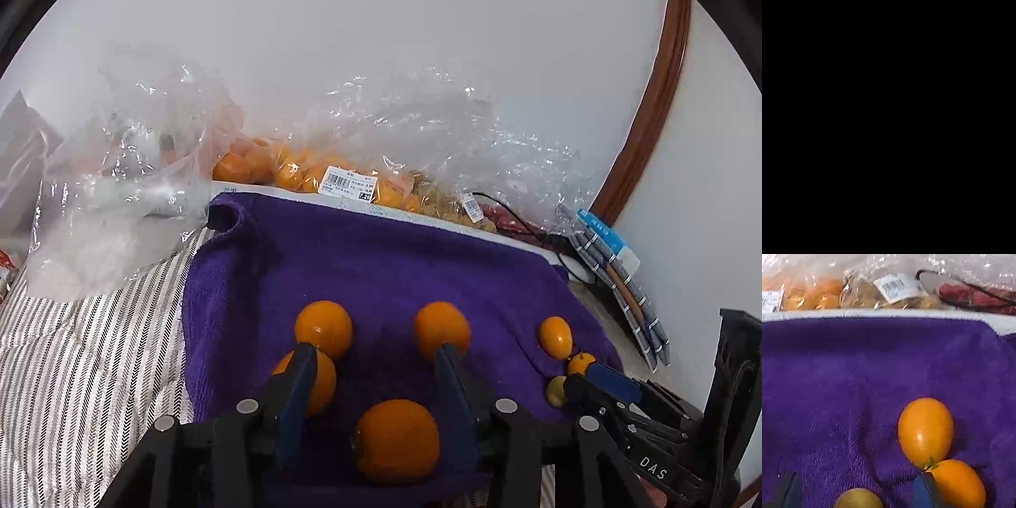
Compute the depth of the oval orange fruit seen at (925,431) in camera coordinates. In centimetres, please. 15.3 cm.
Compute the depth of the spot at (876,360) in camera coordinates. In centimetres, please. 24.4 cm.
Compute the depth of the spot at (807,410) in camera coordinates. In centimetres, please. 20.3 cm.
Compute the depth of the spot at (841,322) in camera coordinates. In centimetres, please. 25.0 cm.
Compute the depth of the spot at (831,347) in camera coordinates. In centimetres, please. 25.4 cm.
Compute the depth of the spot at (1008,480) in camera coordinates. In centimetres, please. 12.8 cm.
